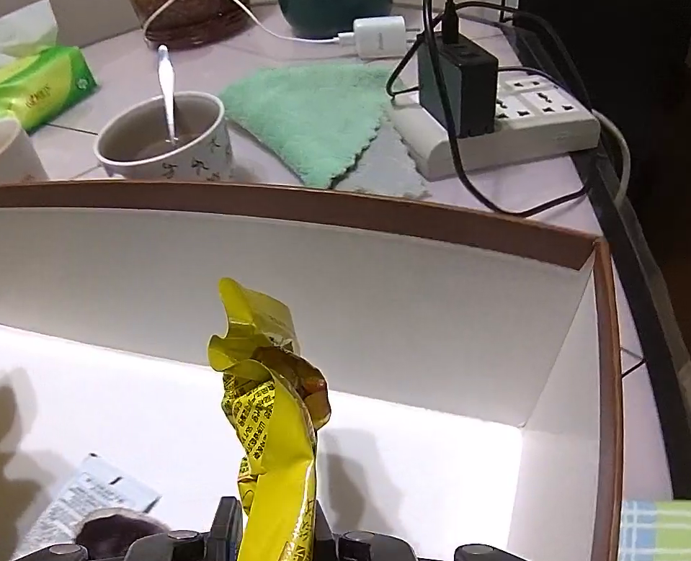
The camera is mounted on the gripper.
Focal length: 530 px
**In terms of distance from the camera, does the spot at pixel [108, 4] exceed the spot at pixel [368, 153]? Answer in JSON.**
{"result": true}

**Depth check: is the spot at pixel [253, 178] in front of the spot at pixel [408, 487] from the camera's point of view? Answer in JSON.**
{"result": false}

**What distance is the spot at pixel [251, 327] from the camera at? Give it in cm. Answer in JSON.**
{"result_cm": 10.2}

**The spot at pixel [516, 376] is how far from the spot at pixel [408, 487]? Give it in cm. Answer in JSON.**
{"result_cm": 6.6}

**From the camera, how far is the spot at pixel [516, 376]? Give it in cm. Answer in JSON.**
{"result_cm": 19.9}

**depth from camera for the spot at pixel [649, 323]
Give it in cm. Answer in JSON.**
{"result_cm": 27.4}

